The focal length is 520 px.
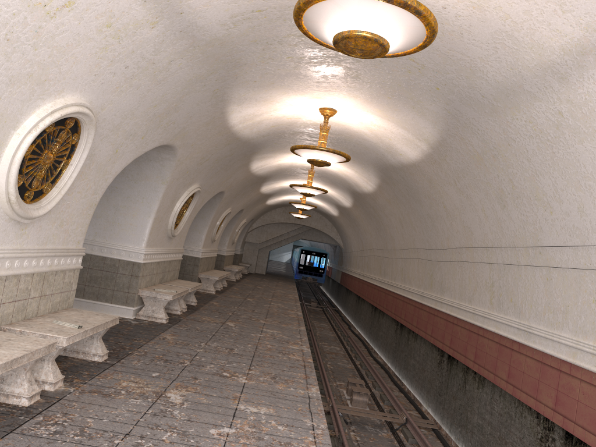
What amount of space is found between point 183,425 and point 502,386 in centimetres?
447

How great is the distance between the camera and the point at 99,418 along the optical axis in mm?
4255

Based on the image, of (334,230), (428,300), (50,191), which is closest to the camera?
(50,191)

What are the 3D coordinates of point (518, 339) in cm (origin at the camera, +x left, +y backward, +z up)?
(-283, -662, -148)

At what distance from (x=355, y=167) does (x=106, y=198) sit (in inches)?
234

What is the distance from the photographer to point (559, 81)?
4.38m

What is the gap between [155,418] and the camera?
4458 millimetres

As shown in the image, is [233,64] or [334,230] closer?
[233,64]

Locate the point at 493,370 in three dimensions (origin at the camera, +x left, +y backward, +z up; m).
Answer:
(-2.74, -7.23, -2.06)

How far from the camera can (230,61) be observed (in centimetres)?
597

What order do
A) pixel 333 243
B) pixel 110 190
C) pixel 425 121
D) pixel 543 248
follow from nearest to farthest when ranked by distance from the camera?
pixel 543 248 → pixel 425 121 → pixel 110 190 → pixel 333 243

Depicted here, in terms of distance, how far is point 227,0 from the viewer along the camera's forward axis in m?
4.59

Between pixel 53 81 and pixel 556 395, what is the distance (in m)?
5.80

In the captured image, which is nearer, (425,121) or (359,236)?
(425,121)

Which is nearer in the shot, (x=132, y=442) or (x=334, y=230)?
(x=132, y=442)

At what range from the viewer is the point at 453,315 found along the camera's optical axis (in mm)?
9151

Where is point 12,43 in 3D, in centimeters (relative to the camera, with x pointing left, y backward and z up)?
(191, -345, 120)

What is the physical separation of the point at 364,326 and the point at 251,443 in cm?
1504

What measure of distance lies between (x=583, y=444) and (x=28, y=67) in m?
6.00

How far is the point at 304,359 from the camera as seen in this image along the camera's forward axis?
26.3ft

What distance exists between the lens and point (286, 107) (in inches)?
332

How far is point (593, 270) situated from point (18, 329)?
5.50 meters

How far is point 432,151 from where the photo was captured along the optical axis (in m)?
7.97
